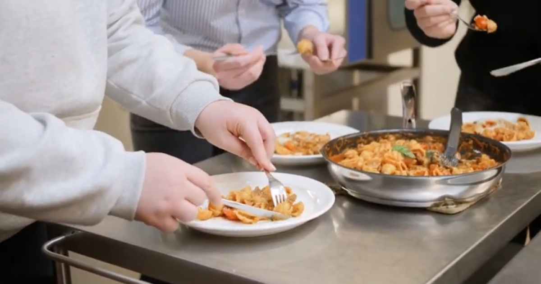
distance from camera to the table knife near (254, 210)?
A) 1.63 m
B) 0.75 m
A
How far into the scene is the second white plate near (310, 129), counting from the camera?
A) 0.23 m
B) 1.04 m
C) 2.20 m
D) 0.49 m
C
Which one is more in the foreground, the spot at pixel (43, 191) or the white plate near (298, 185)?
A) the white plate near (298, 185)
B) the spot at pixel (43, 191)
B
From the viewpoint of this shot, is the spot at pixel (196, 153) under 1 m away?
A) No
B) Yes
A
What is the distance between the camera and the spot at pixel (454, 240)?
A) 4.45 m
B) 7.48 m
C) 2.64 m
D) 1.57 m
D
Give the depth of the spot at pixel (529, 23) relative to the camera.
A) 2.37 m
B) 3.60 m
A
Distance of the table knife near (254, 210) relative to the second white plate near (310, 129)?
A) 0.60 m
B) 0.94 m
A
